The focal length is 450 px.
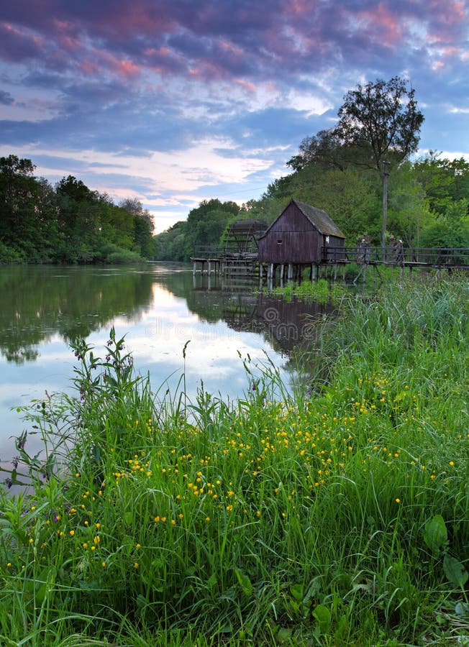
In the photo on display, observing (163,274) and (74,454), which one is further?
(163,274)

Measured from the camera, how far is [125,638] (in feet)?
7.25

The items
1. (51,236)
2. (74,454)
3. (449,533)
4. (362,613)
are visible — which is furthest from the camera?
(51,236)

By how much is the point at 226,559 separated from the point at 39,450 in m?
3.86

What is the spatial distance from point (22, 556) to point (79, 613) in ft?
2.40

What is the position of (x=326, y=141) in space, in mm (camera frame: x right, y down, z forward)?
(11167, -21943, 54188)

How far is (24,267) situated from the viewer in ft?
181

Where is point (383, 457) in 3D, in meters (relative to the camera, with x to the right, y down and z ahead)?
(1.18, 1.06, 3.54)

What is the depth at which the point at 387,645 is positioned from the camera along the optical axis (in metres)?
2.06

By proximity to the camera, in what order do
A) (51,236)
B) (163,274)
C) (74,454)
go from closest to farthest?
(74,454)
(163,274)
(51,236)

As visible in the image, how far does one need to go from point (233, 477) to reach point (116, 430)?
1.41 meters

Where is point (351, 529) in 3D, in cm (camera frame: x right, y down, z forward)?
(75, 132, 286)

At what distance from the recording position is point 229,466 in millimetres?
3598

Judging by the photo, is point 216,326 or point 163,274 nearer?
point 216,326

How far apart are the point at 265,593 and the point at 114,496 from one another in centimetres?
133

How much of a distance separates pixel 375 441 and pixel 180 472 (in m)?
1.69

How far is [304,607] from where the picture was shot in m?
2.40

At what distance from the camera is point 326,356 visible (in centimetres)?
837

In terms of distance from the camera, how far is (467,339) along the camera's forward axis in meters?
6.78

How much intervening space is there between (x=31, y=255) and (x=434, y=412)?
7096cm

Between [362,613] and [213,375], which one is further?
[213,375]

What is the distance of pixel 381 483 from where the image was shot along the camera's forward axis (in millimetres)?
3104

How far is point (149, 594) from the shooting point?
2639mm
